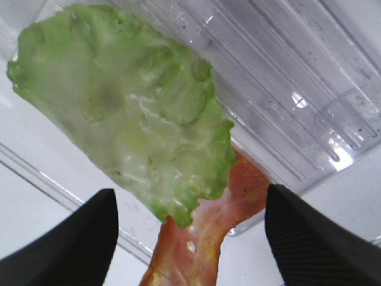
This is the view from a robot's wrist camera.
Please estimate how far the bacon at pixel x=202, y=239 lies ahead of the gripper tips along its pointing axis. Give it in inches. 1.6 inches.
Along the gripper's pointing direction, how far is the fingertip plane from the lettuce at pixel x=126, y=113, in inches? 0.8 inches.
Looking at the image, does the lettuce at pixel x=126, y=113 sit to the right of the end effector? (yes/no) No.
